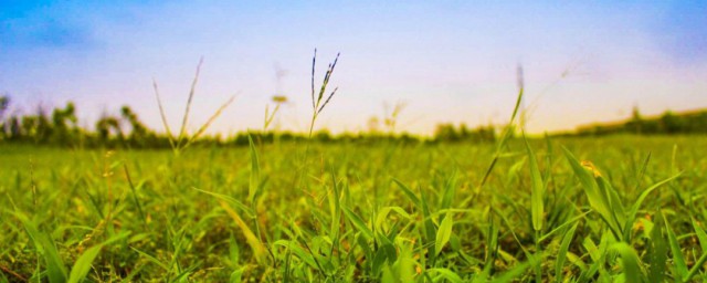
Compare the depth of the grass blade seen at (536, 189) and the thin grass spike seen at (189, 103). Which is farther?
the thin grass spike
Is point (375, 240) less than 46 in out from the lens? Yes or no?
yes
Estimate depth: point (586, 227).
617 mm
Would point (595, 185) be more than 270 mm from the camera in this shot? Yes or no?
yes
